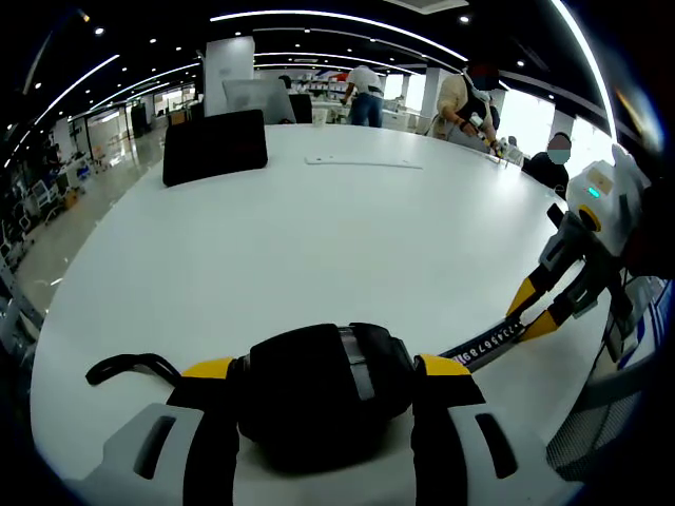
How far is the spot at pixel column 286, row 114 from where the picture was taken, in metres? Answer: 1.071 m
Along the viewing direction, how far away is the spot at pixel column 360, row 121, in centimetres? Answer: 214.2 cm
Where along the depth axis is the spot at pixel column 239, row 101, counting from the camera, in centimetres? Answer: 85.8 cm
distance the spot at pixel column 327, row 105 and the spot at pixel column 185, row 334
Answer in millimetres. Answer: 3334 mm
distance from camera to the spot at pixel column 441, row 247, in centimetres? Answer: 26.9 cm
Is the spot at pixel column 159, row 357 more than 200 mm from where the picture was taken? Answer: no
